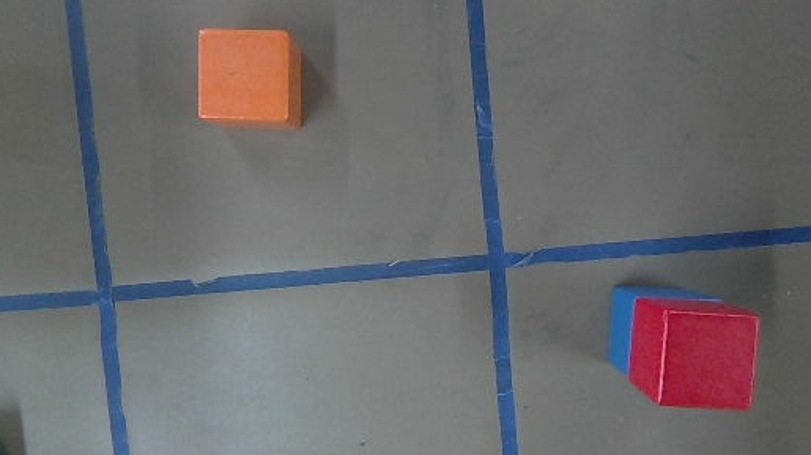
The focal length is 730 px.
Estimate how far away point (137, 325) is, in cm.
46.0
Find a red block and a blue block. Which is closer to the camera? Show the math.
Red block: pixel (695, 347), depth ≈ 36.4 cm
Blue block: pixel (624, 295), depth ≈ 43.7 cm
Compare the depths: 36.4 < 43.7
Closer to the camera: red block
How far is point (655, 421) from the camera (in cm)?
46.6
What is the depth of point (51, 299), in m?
0.458
